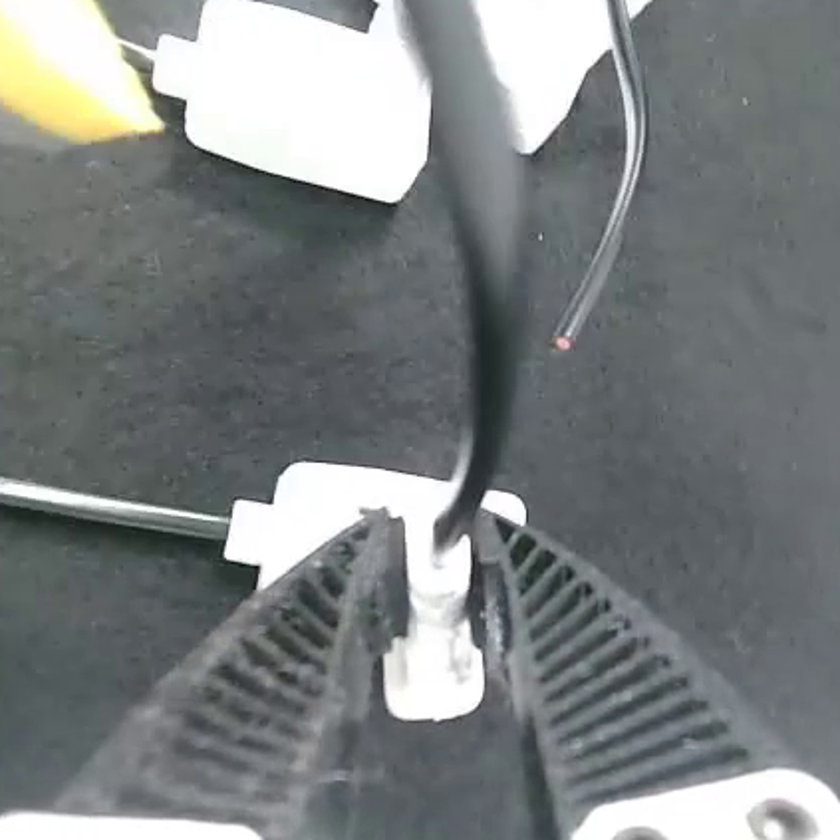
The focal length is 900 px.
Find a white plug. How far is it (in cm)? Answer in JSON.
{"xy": [294, 94], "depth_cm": 18.5}
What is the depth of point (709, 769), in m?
0.085
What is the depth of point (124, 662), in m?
0.166
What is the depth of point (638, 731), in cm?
8.9
